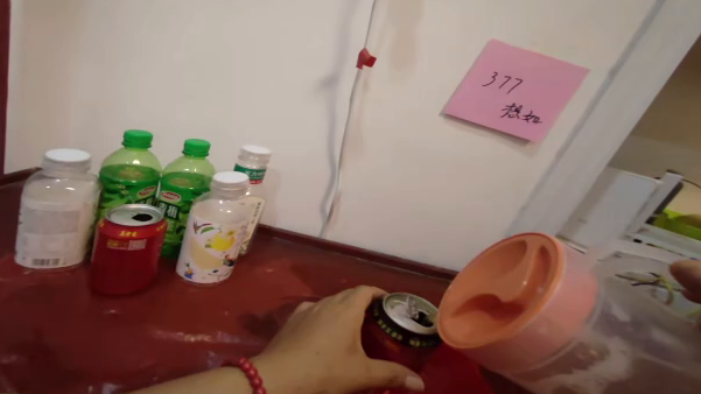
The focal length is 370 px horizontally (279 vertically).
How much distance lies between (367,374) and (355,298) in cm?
7.0

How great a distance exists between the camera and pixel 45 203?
0.357 m

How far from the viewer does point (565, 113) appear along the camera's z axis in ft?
1.654

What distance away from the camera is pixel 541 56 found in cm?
46.7

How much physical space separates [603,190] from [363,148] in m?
0.402

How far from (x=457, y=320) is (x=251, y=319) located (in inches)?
9.12

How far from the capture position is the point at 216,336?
1.275 ft

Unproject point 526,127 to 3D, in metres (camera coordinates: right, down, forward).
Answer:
(0.242, -0.129, 0.512)

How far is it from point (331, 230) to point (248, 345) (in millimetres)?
268

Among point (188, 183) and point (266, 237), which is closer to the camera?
point (188, 183)

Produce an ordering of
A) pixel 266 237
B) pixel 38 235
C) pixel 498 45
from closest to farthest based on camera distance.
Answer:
1. pixel 38 235
2. pixel 498 45
3. pixel 266 237

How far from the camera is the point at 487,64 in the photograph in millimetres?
473

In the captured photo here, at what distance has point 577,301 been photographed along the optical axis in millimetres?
234

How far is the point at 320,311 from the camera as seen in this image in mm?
333

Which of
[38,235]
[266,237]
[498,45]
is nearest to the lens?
[38,235]

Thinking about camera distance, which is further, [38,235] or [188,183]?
[188,183]

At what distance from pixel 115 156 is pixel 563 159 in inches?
23.28

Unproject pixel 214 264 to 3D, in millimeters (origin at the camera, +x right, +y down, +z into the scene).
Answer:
(-158, 100, 433)

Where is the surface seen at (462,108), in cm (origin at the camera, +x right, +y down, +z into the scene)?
(15.4, -16.3, 50.1)

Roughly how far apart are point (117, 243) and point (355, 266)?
0.334 meters

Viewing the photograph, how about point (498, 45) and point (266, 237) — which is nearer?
point (498, 45)

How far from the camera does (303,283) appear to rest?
508 millimetres

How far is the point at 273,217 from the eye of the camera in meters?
0.616
